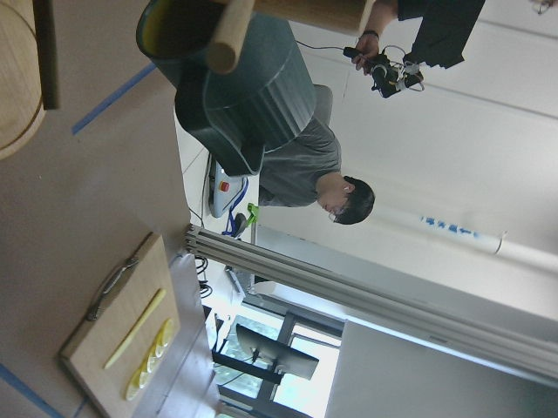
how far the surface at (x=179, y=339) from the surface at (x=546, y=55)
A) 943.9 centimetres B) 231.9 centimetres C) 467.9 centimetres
B
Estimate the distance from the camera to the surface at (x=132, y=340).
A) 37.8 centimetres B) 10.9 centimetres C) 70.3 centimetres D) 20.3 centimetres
C
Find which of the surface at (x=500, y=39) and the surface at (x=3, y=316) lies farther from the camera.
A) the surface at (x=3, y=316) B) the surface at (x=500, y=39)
B
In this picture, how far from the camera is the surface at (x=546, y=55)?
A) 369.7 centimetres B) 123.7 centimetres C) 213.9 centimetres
C
